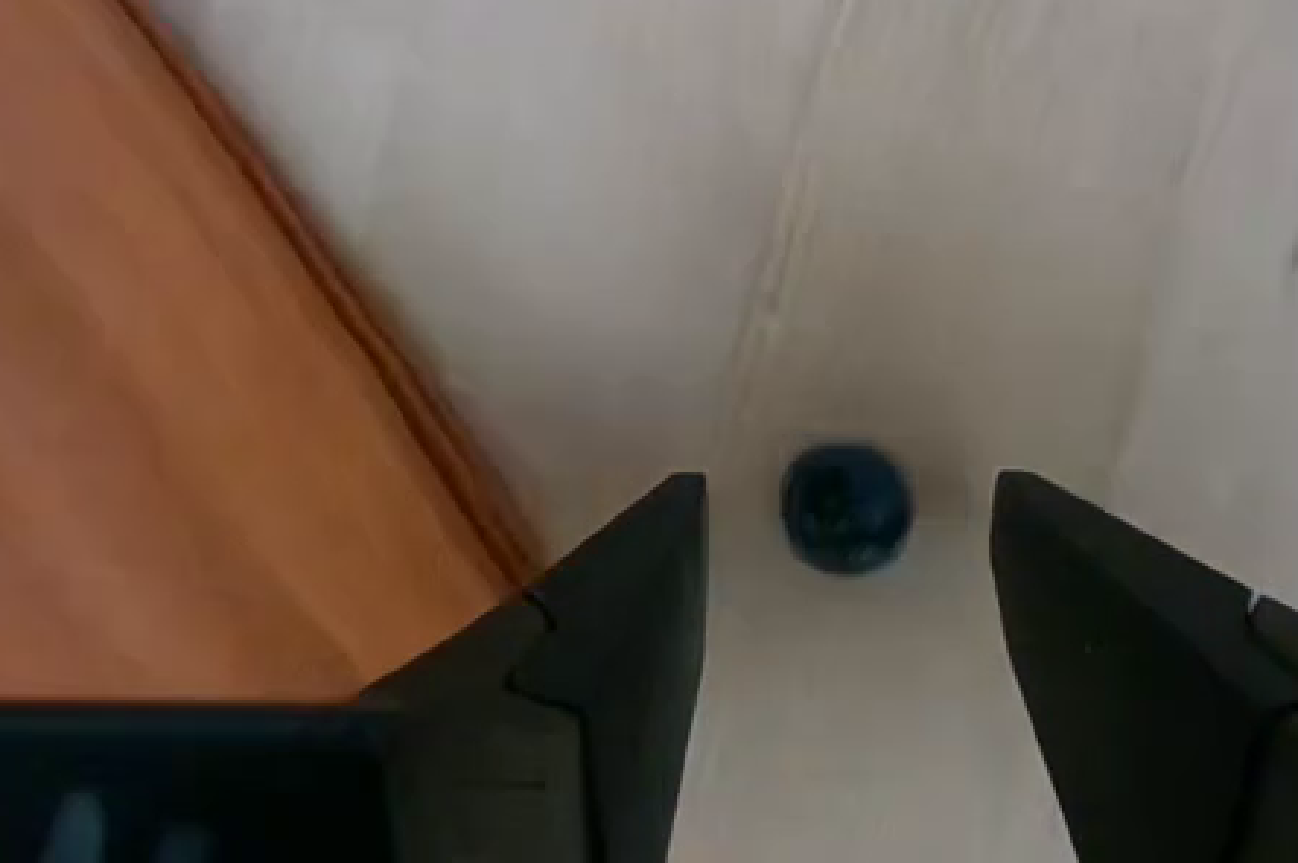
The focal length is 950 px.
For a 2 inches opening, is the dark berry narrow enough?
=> Yes.
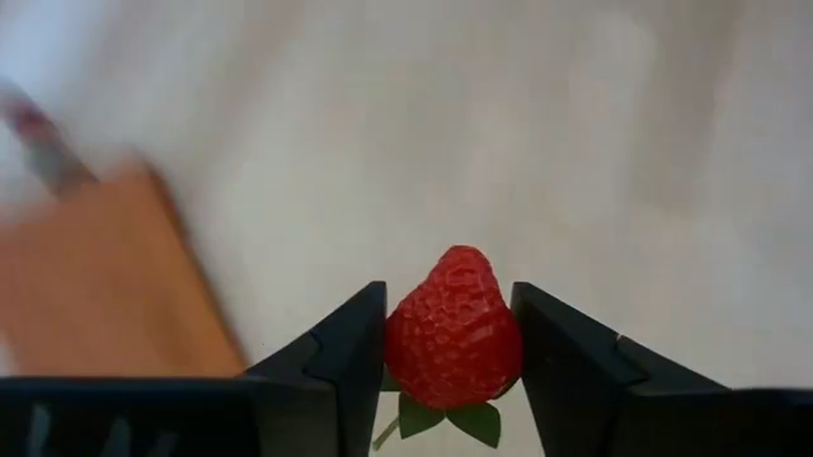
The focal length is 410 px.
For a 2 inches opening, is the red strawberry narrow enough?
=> Yes.
